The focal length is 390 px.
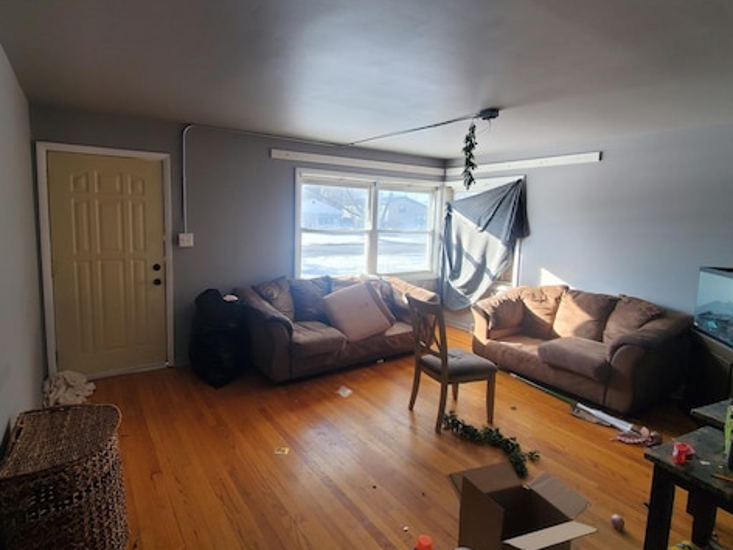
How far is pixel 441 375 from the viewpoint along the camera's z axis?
2.91m

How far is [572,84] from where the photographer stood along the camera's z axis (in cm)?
235

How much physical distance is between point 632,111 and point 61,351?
16.1 feet

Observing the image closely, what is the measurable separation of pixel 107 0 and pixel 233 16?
1.57 ft

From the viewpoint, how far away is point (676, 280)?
3622 millimetres

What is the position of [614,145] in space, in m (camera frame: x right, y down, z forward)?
(2.35, -1.27, 3.84)

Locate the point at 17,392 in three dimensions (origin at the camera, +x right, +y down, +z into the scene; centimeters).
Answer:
(-183, 61, 196)

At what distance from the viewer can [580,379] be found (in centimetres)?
340

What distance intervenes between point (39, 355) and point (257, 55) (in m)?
2.76

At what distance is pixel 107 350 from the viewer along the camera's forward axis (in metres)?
3.36

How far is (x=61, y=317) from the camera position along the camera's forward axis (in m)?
3.12

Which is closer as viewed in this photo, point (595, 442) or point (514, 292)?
point (595, 442)

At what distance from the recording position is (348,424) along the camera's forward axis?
9.58ft

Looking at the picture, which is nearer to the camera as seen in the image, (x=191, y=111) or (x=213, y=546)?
(x=213, y=546)

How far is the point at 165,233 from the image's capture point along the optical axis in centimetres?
345

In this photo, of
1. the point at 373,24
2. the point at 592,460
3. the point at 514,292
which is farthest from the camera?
the point at 514,292

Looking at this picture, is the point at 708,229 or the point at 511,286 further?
the point at 511,286

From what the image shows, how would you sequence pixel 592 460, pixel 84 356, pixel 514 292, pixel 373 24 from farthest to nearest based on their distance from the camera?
pixel 514 292, pixel 84 356, pixel 592 460, pixel 373 24

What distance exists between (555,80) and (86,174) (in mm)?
3552

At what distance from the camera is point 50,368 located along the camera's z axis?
3105mm

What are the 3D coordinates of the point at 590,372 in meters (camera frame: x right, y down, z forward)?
(1.72, 0.73, 3.26)

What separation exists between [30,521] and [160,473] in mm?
899

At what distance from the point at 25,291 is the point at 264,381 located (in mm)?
1925
